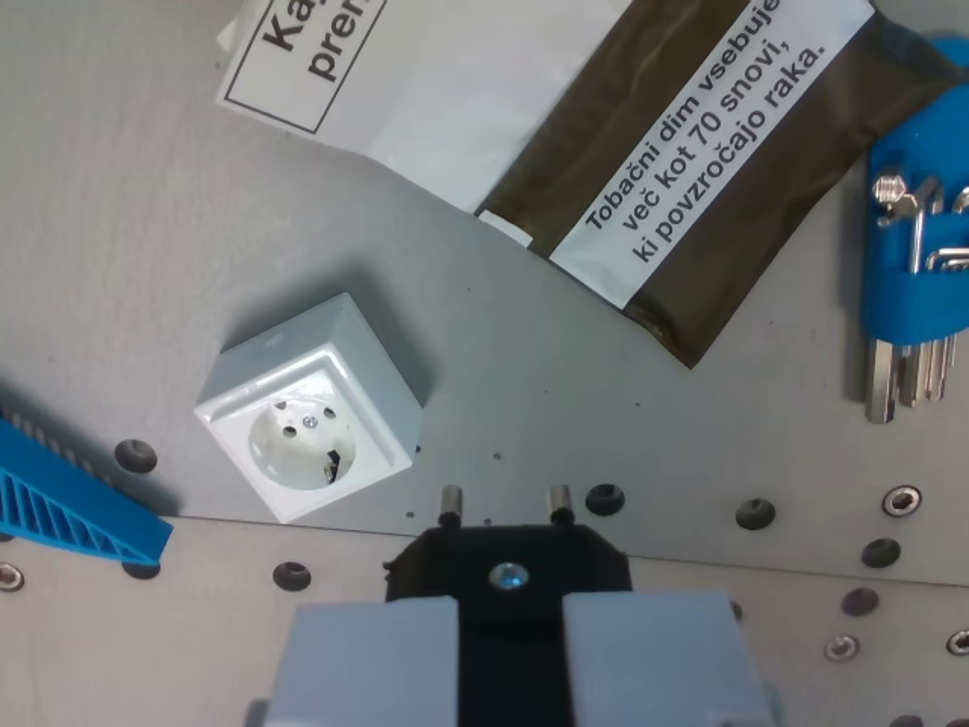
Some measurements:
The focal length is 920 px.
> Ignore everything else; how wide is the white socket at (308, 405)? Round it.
3 inches.
